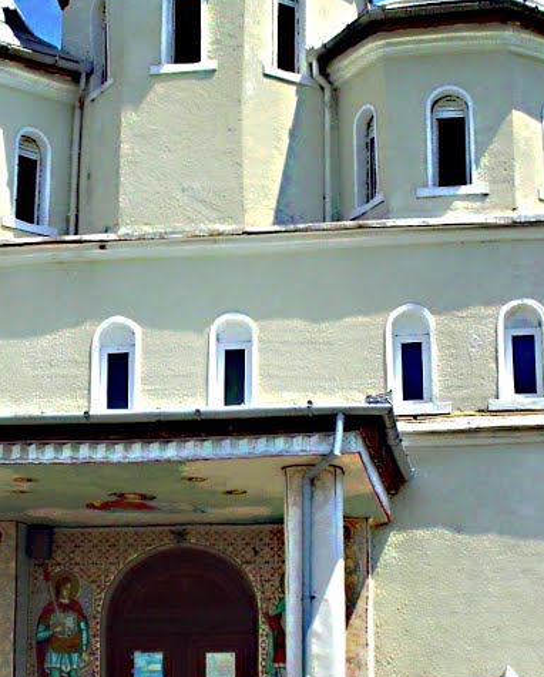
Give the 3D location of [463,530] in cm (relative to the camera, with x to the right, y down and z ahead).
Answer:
(205, 206, 1864)

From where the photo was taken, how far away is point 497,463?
61.3 ft

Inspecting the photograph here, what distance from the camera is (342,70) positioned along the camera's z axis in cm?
2099

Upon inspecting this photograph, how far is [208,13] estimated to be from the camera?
69.0 ft

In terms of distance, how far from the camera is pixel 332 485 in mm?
16369

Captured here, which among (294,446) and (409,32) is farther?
(409,32)

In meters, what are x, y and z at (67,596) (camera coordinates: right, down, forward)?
(-2.30, 2.90, 19.48)

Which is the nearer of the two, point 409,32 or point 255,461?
point 255,461

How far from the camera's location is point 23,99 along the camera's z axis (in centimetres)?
2131

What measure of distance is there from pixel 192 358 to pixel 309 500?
3552mm

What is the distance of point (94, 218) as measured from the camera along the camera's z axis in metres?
21.0

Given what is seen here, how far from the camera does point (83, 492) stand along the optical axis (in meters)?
17.9

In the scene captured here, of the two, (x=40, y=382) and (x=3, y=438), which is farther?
(x=40, y=382)

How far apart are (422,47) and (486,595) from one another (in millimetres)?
6438

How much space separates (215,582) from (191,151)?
5.07 m

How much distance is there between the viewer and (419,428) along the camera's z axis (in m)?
18.8

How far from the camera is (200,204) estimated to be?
20368 mm

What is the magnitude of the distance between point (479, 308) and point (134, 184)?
4440 millimetres

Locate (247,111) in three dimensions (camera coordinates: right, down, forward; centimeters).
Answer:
(-30, -270, 2064)

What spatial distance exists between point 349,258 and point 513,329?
1986 mm

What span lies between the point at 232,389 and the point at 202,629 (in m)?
2.73
